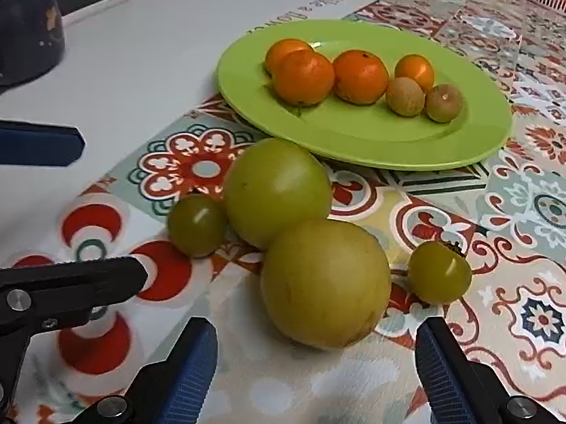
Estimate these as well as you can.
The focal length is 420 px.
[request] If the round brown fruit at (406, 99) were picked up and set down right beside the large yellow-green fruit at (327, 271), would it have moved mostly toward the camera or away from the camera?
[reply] toward the camera
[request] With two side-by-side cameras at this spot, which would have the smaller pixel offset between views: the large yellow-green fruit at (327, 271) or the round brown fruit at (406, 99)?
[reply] the round brown fruit
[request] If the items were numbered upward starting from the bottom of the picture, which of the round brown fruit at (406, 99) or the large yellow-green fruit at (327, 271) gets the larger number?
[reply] the round brown fruit
